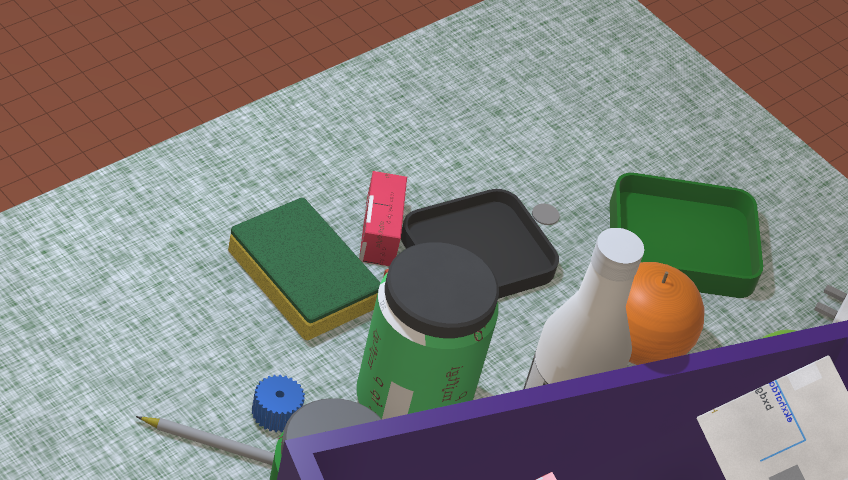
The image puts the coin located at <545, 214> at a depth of 1.63 m.
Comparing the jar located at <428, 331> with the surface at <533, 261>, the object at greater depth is the surface at <533, 261>.
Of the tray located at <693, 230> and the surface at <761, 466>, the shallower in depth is the surface at <761, 466>.
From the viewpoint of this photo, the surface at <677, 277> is 1.51 m away.
